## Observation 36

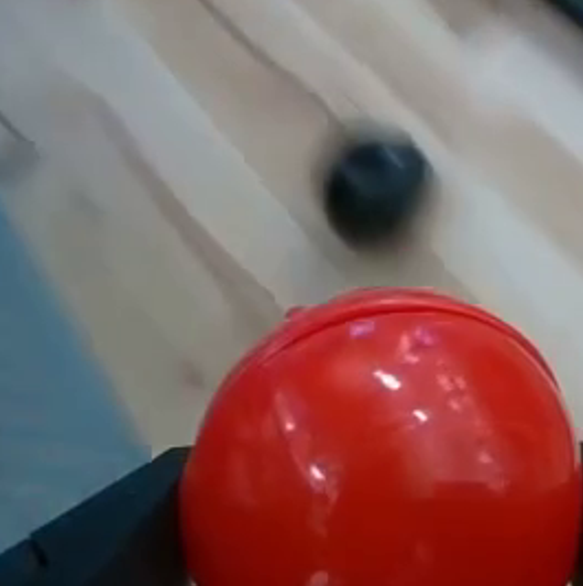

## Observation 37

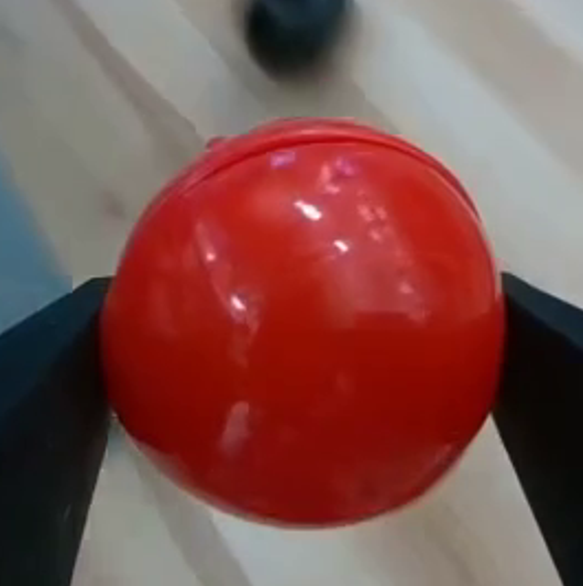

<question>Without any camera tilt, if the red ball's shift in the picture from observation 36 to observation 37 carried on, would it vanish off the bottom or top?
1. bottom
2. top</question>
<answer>2</answer>
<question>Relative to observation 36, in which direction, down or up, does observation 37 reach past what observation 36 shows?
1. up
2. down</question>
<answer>2</answer>
